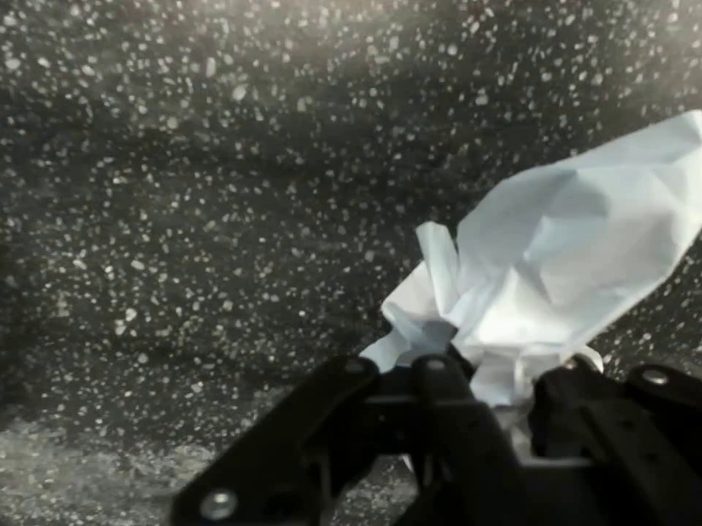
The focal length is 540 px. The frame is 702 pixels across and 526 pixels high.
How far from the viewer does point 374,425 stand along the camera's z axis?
115 millimetres

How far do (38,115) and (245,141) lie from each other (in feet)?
0.198

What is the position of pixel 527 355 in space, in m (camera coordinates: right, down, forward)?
(0.043, 0.023, 0.127)

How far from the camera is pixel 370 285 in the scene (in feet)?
0.566

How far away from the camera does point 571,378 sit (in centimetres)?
11.8

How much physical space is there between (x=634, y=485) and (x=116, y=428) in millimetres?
181

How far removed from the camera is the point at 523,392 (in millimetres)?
128

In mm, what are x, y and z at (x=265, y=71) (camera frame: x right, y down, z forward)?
(-24, -53, 152)

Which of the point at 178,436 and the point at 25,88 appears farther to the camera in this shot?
the point at 178,436

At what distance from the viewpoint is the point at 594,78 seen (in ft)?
0.473

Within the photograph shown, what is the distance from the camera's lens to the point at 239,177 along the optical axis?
0.538ft

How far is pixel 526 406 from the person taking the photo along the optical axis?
0.422 feet

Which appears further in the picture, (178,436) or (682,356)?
(178,436)

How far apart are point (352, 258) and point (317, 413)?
7.3cm

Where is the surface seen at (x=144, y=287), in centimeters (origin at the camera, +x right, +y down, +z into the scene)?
(-6.7, 0.8, 18.0)

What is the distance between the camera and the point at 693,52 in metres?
0.139

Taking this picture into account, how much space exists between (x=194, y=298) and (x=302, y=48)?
8.6 centimetres

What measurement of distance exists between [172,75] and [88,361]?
0.103 m

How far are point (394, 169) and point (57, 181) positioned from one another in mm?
102

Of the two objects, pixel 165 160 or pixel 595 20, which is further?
pixel 165 160

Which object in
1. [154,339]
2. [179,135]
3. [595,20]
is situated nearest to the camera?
[595,20]

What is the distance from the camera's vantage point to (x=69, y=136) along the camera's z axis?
16.5cm

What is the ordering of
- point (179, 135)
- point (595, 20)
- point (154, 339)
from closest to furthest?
1. point (595, 20)
2. point (179, 135)
3. point (154, 339)
